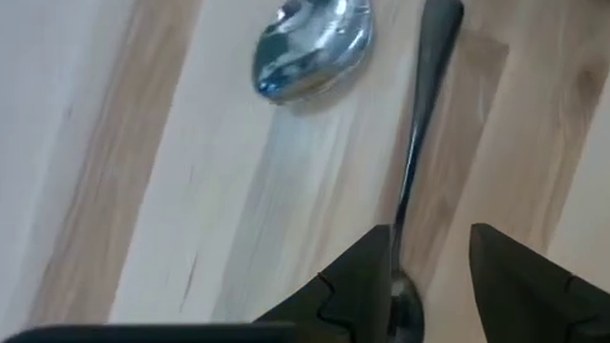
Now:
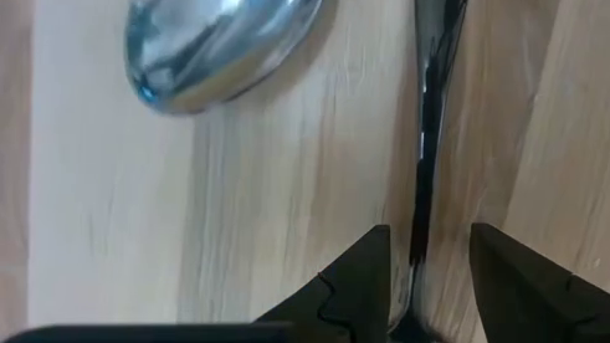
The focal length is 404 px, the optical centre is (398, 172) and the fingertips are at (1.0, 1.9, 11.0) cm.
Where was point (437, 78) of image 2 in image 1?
[427, 109]
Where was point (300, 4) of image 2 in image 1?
[356, 50]
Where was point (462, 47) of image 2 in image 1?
[443, 92]
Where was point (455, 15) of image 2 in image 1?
[441, 71]
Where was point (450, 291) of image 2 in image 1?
[418, 248]
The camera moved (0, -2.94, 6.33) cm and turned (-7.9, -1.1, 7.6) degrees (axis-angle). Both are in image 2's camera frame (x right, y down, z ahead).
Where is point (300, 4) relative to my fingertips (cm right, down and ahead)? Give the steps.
Match in image 1: (356, 50)
Lens distortion: small
Without the rotation = (356, 50) rotated by (7.9, 1.1, -7.6) degrees = (341, -7)
Disparity in x = 341 − 300 = 41 px
Pixels from centre = 341 − 398 = -57 px
Depth = (focal length × move right − pixels from centre × move ahead) / disparity = (404 × 0 − (-57) × 6.33) / 41 = (0 − (-360.81)) / 41 = 360.81 / 41 = 8.8 cm
Right of the camera = (x − centre x) × depth / focal length = (300 − 398) × 8.8 / 404 = -2.1 cm
Down from the camera = (y − centre y) × depth / focal length = (4 − 172) × 8.8 / 404 = -3.7 cm
Offset = (right, down, depth) − fingertips = (-2.1, -3.7, 8.8) − (1.0, 1.9, 11.0) = (-3.1, -5.6, -2.2) cm
Between the fingers? no
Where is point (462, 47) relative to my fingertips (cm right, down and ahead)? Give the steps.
Match in image 1: (443, 92)
Lens distortion: small
Without the rotation = (443, 92) rotated by (7.9, 1.1, -7.6) degrees = (438, 26)
Disparity in x = 438 − 462 = -24 px
Pixels from centre = 438 − 398 = 40 px
Depth = (focal length × move right − pixels from centre × move ahead) / disparity = (404 × 0 − 40 × 6.33) / (-24) = (0 − 253.2) / (-24) = -253.2 / (-24) = 10.5 cm
Right of the camera = (x − centre x) × depth / focal length = (462 − 398) × 10.5 / 404 = 1.7 cm
Down from the camera = (y − centre y) × depth / focal length = (47 − 172) × 10.5 / 404 = -3.2 cm
Offset = (right, down, depth) − fingertips = (1.7, -3.2, 10.5) − (1.0, 1.9, 11.0) = (0.7, -5.1, -0.5) cm
Between the fingers? no
